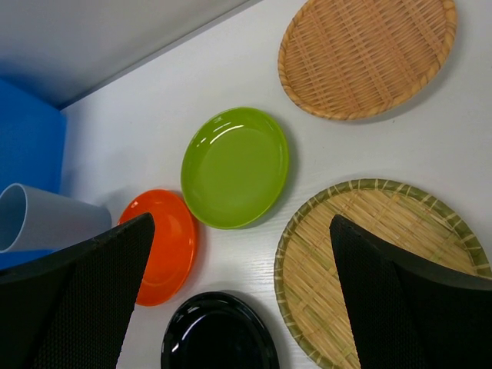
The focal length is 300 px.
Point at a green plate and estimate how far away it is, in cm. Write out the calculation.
Pixel: (234, 168)
Edge pixels: (235, 108), (235, 227)
Apparent span = 227 − 108 = 119 px
Actual span ≈ 14.7 cm
Depth = focal length × actual span / apparent span = 300 × 14.7 / 119 = 37.1 cm
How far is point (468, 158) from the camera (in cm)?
26.2
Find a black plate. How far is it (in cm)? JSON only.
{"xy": [214, 332], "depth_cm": 33.3}
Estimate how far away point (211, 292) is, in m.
0.34
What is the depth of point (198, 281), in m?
0.37
